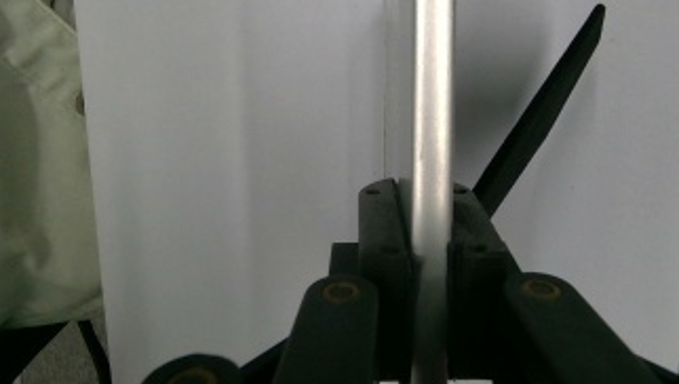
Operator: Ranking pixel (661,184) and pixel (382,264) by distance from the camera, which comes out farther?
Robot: pixel (661,184)
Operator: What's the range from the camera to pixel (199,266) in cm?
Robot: about 26.1 centimetres
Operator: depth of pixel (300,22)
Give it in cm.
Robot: about 22.9 centimetres
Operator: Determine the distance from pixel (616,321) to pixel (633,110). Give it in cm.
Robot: about 11.2 centimetres
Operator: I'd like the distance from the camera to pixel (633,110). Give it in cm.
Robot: about 21.4 centimetres
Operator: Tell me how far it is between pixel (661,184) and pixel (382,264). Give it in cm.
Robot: about 21.2 centimetres
